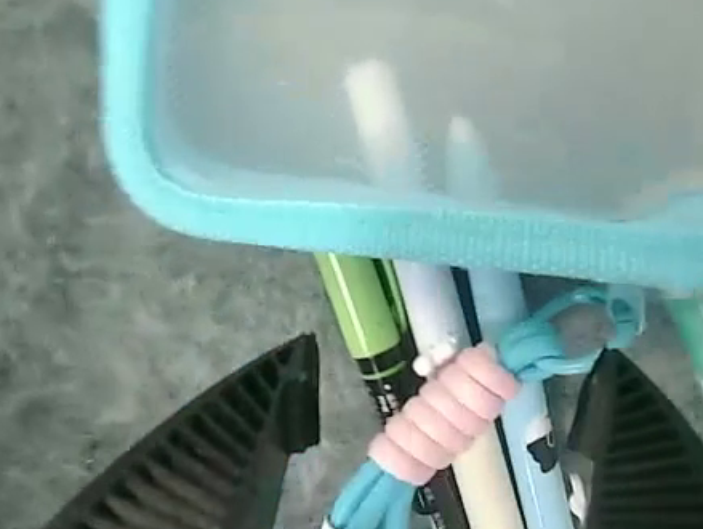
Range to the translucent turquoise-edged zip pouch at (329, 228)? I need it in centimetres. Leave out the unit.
14.2
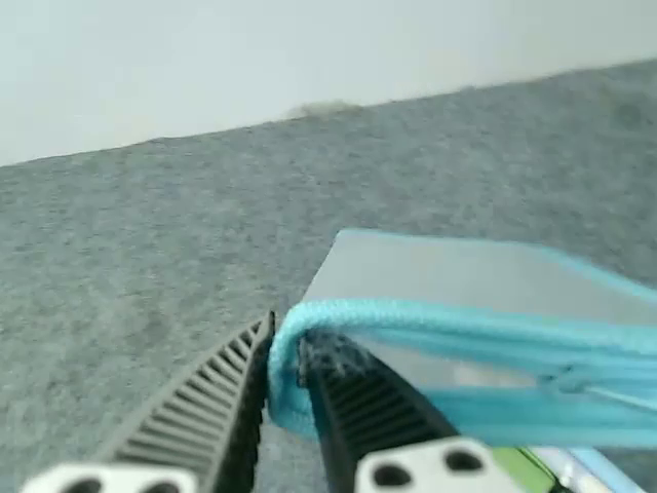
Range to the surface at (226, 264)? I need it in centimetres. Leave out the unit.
35.4
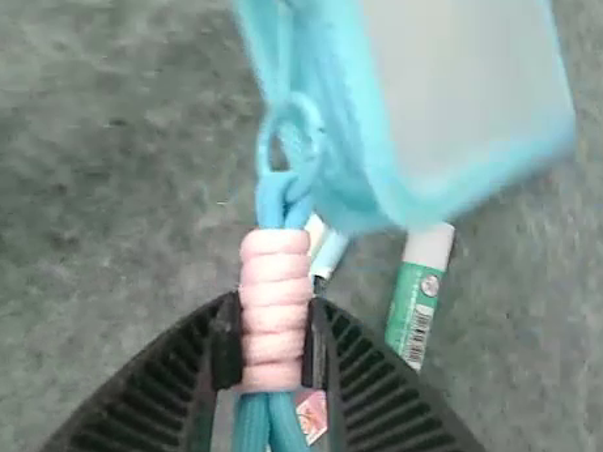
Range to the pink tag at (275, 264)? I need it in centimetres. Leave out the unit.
13.5
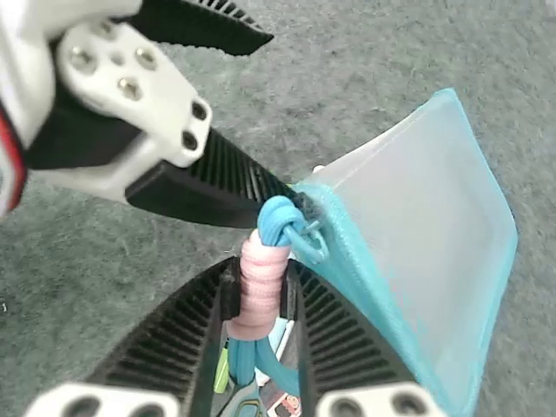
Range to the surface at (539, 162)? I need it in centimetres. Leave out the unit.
36.5
